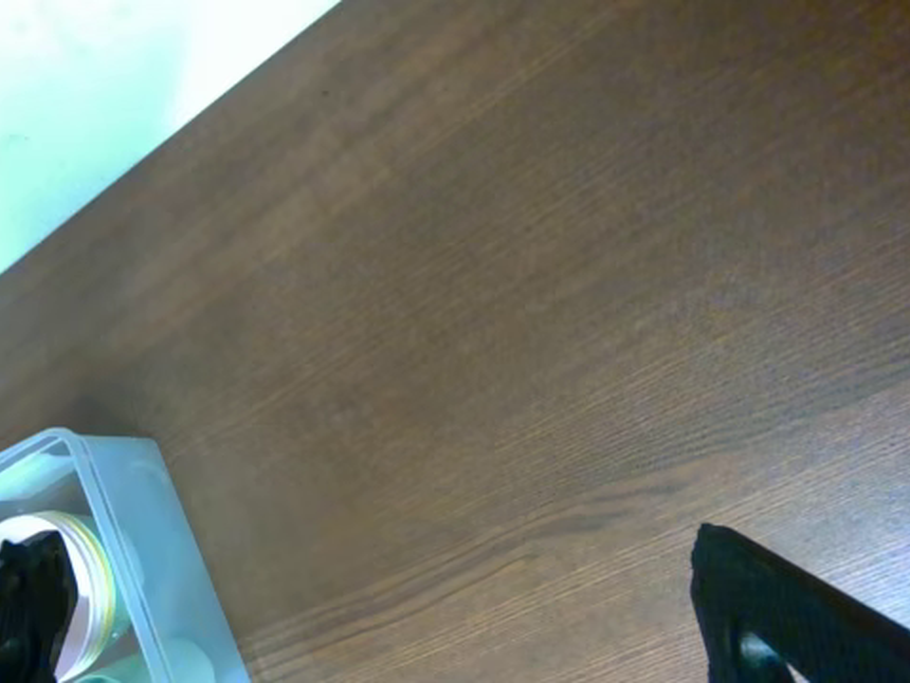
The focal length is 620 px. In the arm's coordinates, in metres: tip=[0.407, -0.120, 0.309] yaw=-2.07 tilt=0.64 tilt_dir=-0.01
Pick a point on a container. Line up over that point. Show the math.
Container: at (143, 534)
Where the gripper would land: (535, 455)
Gap right in the image ≈ -0.253 m
Gap up in the image ≈ -0.055 m
Image right, in the arm's axes = (cos(yaw), sin(yaw)) = (cos(-2.07), sin(-2.07)) = (-0.479, -0.878)
Image up, in the arm's axes = (-sin(yaw), cos(yaw)) = (0.878, -0.479)
Move = gap right × image right + gap up × image up = -0.253 × (-0.479, -0.878) + (-0.055) × (0.878, -0.479) = (0.073, 0.248) m
New position = tip + move = (0.407, -0.120) + (0.073, 0.248) = (0.480, 0.128) m
Length of the move = √(0.073² + 0.248²) = 0.259 m
Lined up to begin with (within 0.02 m)? 0.259 ≥ 0.02, so no
